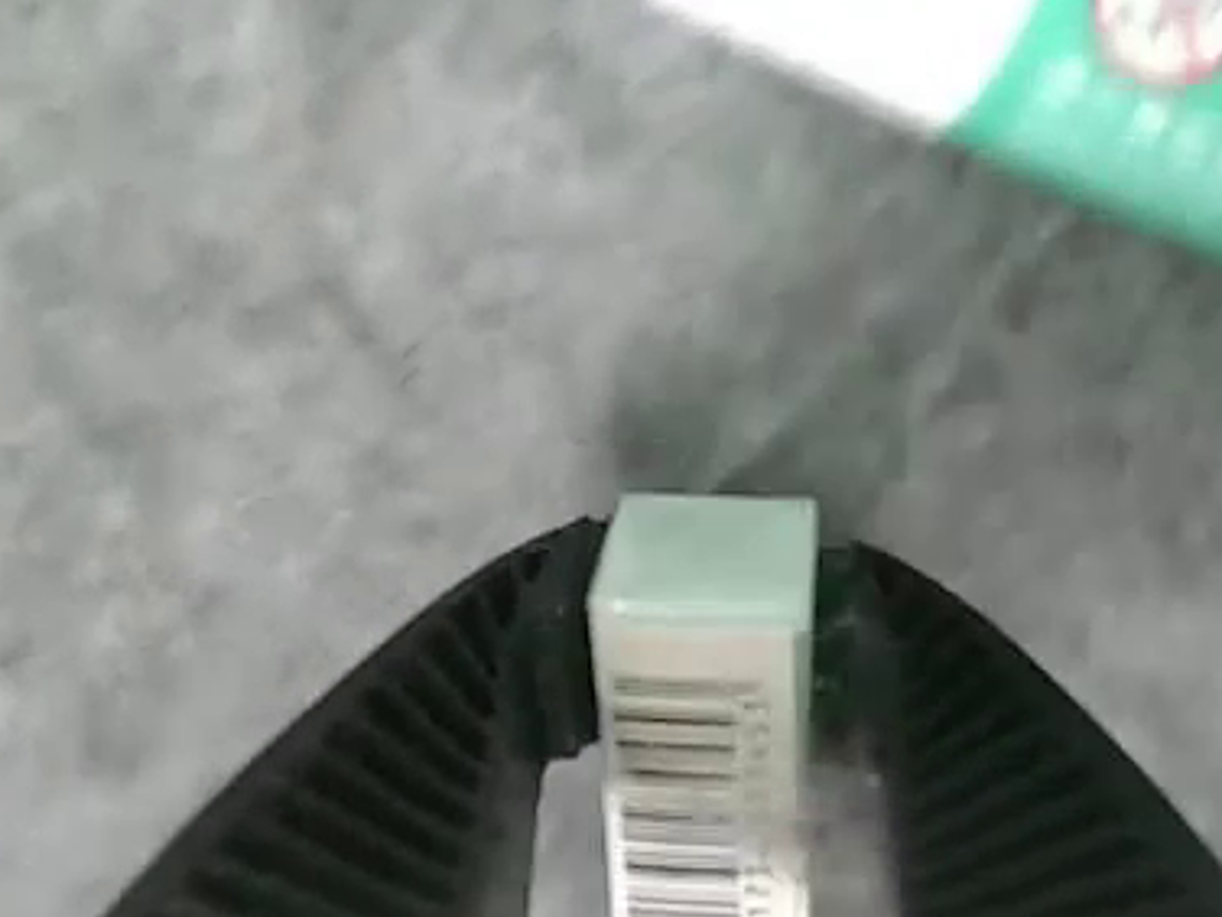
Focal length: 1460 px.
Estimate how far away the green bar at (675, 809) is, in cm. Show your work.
True span ≈ 1.6 cm
Opposite edges: (603, 808), (801, 811)
Span in the image = sqrt((801 - 603)^2 + (811 - 808)^2) = 198 px
Depth = focal length * true span / span in the image = 1460 * 1.6 / 198 = 11.8 cm
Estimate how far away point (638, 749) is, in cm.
11.4
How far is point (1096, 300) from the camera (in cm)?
11.9
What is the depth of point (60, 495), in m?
0.126
